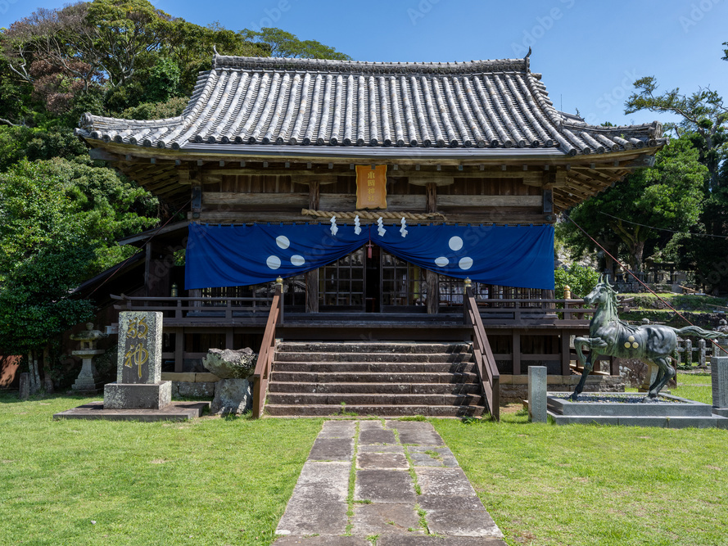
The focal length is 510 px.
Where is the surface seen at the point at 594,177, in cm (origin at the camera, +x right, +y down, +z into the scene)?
(608, -252, 1325)

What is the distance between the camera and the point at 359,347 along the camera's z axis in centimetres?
1075

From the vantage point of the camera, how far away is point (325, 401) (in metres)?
9.41

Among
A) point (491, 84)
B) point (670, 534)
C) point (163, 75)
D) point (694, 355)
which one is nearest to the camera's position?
point (670, 534)

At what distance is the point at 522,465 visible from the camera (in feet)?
19.9

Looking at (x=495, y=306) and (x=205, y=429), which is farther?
(x=495, y=306)

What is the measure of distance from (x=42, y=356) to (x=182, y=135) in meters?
7.01

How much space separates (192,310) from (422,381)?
5.74 metres

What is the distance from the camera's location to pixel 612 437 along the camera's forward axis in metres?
7.58

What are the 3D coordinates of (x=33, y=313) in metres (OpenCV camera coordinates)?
(-7.82, 0.97, 12.09)

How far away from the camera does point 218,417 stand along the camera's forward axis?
902 centimetres

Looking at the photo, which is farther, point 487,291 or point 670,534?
point 487,291

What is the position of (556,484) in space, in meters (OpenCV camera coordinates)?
(2.06, 2.26, 5.38)

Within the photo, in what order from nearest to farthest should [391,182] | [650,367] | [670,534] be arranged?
1. [670,534]
2. [650,367]
3. [391,182]

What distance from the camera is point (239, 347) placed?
12.7 meters

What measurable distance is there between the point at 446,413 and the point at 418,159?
18.8 ft

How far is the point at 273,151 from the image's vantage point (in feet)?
37.2

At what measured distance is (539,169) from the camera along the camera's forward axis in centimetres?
1248

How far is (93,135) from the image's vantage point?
10.7 m

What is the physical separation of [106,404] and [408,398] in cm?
550

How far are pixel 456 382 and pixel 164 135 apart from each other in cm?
856

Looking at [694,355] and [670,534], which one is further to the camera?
[694,355]

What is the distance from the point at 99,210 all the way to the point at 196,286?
9.60 meters
